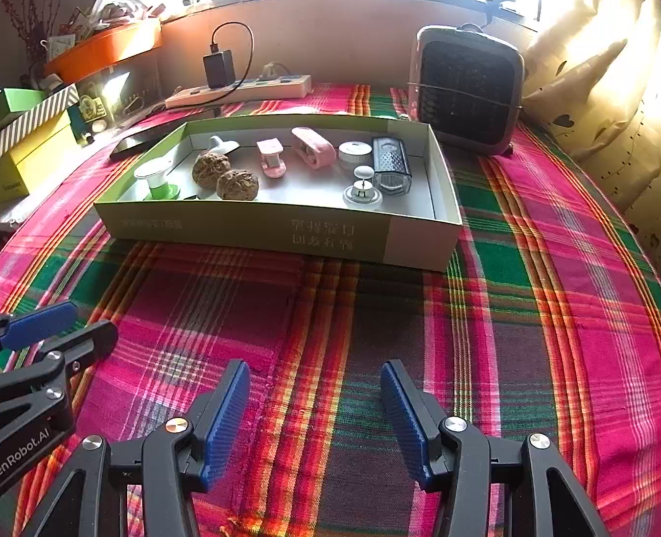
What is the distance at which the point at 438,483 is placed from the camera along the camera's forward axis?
59 mm

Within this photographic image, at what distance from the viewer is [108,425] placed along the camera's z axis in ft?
0.34

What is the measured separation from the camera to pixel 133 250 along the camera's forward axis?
0.605 feet

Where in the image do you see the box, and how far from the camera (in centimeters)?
[265,228], 16.5 centimeters

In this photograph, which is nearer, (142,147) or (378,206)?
(378,206)

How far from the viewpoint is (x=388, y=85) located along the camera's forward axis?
49.5cm

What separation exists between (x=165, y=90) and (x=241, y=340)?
719mm

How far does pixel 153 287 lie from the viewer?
6.35 inches

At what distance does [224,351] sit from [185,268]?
6.7 centimetres

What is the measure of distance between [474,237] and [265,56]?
568 mm

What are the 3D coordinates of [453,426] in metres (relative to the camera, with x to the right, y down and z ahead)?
(0.036, 0.044, 0.073)

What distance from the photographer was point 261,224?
16.3 centimetres

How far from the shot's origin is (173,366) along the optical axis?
127 millimetres

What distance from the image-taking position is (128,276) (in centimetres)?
16.8

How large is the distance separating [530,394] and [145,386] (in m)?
0.19

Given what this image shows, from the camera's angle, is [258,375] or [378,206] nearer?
[258,375]

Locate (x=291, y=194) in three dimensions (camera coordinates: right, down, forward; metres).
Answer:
(-0.028, -0.056, 0.219)

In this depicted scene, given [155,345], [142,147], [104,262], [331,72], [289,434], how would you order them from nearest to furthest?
1. [289,434]
2. [155,345]
3. [104,262]
4. [142,147]
5. [331,72]
